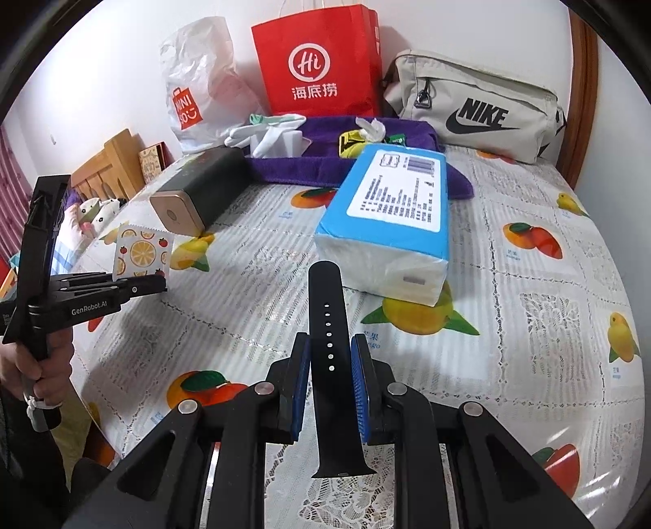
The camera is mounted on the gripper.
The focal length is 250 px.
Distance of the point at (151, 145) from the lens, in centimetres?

70.7 cm

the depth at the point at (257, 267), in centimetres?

22.8 cm

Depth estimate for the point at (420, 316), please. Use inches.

6.9 in

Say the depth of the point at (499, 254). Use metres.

0.204 m

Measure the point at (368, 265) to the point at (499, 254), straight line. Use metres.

0.145 m

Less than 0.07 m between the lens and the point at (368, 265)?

no

